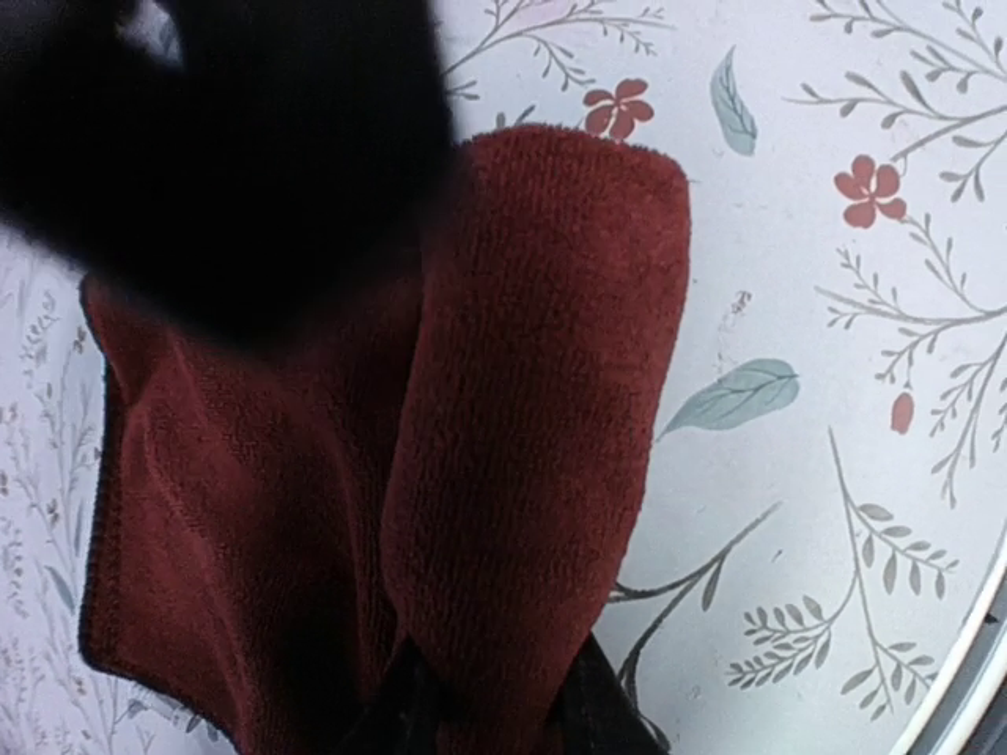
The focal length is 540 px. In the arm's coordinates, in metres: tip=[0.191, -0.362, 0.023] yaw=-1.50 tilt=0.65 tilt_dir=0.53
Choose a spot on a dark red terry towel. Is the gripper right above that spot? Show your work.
Dark red terry towel: pixel (425, 475)
Where the gripper would land: (528, 612)
Error right in the picture ≈ -0.003 m
Error up in the picture ≈ 0.034 m
Picture right, in the arm's axes = (cos(yaw), sin(yaw)) = (cos(-1.50), sin(-1.50)) = (0.071, -0.997)
Picture up, in the arm's axes = (-sin(yaw), cos(yaw)) = (0.997, 0.071)
Move = error right · picture right + error up · picture up = -0.003 · (0.071, -0.997) + 0.034 · (0.997, 0.071) = (0.034, 0.005) m
Goal = tip + move = (0.191, -0.362) + (0.034, 0.005) = (0.225, -0.357) m
Length of the move = √(0.034² + 0.005²) = 0.034 m
Lined up (within 0.02 m)? 0.034 ≥ 0.02, so no
